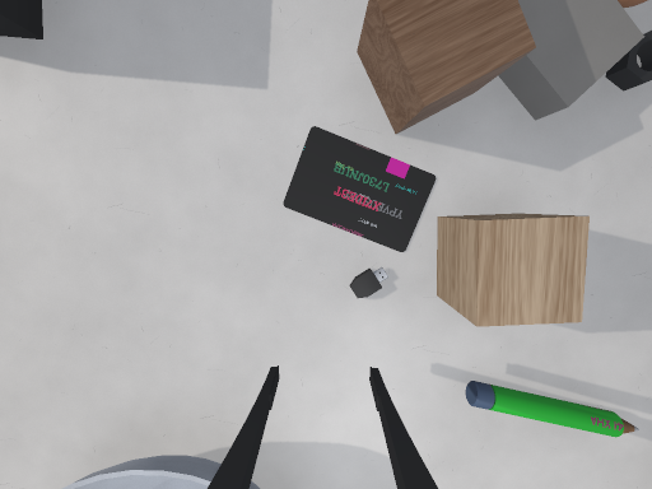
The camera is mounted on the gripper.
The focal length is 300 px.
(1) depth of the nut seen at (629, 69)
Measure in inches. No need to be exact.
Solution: The depth of the nut seen at (629, 69) is 7in.
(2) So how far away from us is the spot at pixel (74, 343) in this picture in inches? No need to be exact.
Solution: The camera is separated from the spot at pixel (74, 343) by 8in.
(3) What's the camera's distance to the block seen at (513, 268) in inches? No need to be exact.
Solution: The block seen at (513, 268) appears at a camera distance of 6in.
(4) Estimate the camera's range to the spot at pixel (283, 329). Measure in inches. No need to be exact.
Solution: Looking through the camera, the spot at pixel (283, 329) is about 8in away.
